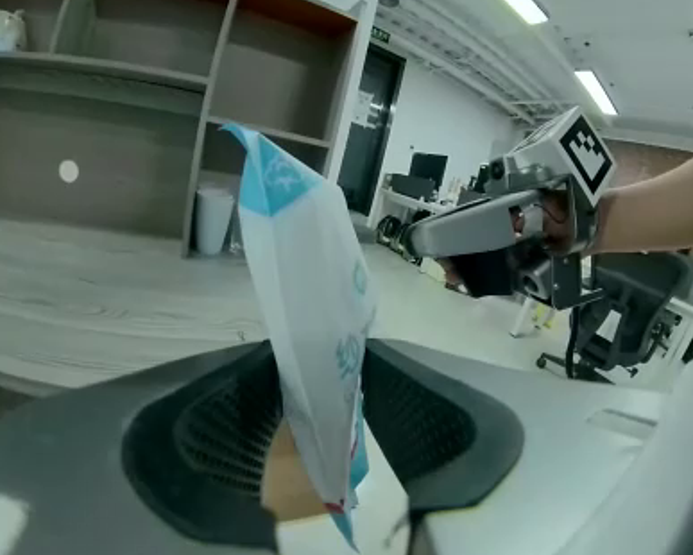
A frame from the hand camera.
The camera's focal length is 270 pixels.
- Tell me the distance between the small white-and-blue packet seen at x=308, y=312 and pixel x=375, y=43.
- Around 406.8 cm.
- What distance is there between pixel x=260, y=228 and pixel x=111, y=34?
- Around 68.1 cm.
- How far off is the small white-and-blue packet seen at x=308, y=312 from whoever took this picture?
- Around 8.6 cm.
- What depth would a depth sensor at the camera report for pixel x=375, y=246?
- Around 363.0 cm.
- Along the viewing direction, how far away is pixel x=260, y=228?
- Around 7.7 cm.
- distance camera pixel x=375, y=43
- Around 272.1 cm.
